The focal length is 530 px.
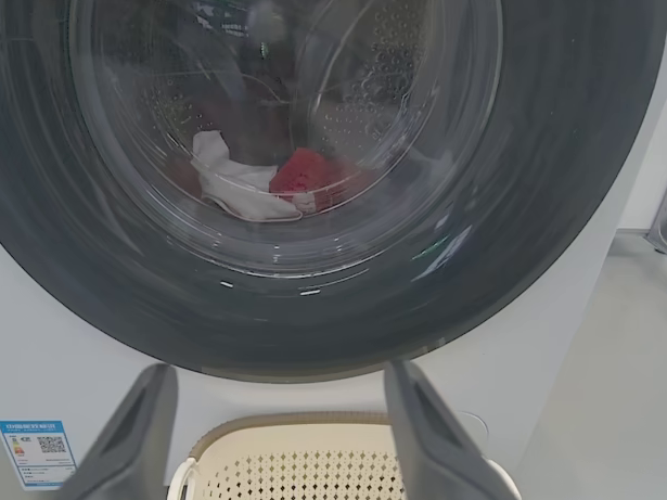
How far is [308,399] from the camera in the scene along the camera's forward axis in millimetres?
523

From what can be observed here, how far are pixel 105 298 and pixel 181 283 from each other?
0.206ft

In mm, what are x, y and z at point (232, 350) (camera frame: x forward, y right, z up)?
(436, -85, -85)

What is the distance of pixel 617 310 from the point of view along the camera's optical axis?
113.9 cm

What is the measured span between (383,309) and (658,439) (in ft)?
2.165

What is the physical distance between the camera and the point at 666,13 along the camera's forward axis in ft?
1.161

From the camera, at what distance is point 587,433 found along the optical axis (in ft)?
2.639

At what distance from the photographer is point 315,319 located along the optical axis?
0.436m

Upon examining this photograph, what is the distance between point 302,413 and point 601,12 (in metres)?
0.407

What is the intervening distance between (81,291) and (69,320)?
2.67 inches

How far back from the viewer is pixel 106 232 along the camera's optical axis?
407 mm

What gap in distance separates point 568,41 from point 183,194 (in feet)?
0.963

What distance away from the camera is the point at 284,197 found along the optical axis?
45.5 centimetres

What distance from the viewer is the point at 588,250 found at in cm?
48.7

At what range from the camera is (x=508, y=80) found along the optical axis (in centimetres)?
39.5

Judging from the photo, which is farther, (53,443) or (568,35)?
(53,443)

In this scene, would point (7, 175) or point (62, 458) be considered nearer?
point (7, 175)

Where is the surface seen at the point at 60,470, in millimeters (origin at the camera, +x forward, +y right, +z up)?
(530, -303, -243)

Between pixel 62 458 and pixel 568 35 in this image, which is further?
pixel 62 458

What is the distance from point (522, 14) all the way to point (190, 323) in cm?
33.0

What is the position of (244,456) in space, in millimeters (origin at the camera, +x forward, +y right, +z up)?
(510, -89, -209)
